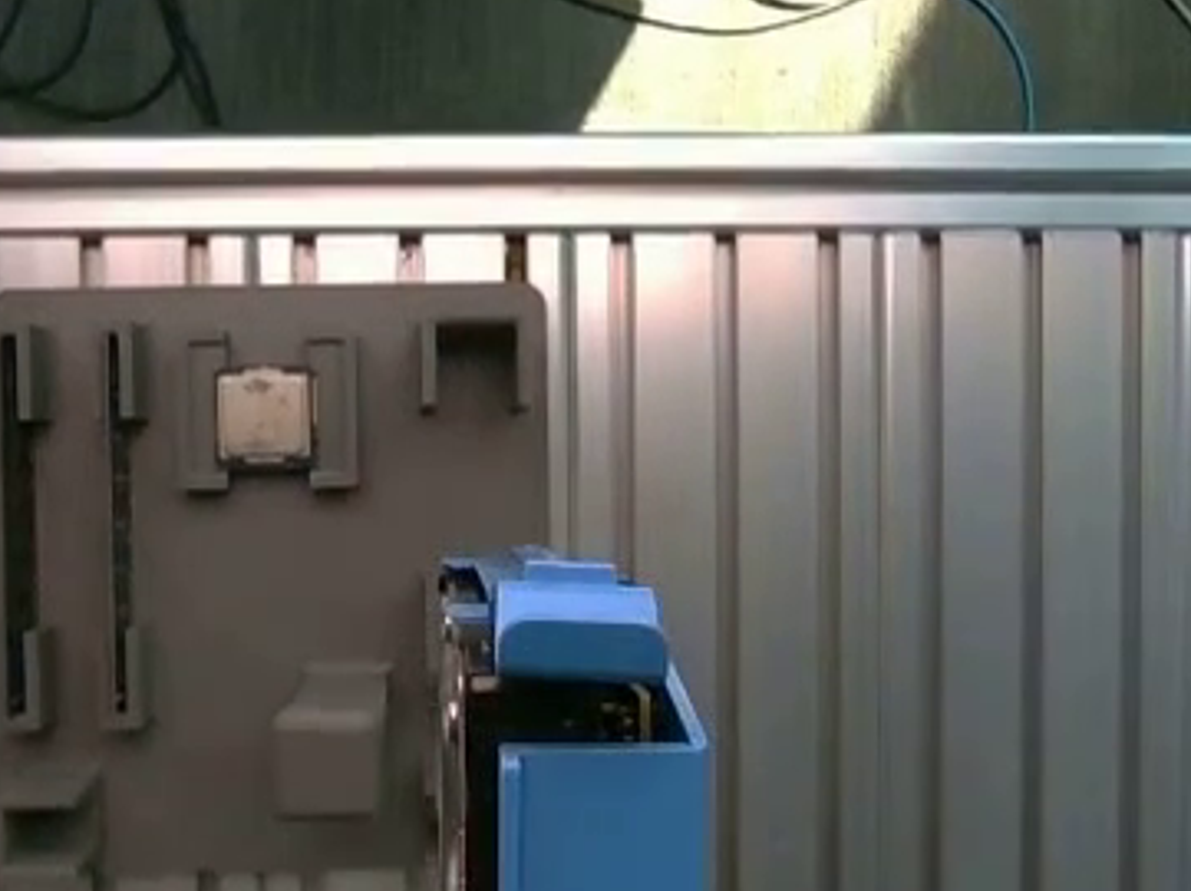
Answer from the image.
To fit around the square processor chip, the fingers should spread 34 mm.
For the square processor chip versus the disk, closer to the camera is the disk.
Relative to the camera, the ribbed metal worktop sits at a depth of 505 mm.
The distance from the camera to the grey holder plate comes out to 485 mm.
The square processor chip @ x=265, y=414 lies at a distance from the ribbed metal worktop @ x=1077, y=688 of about 328 mm.
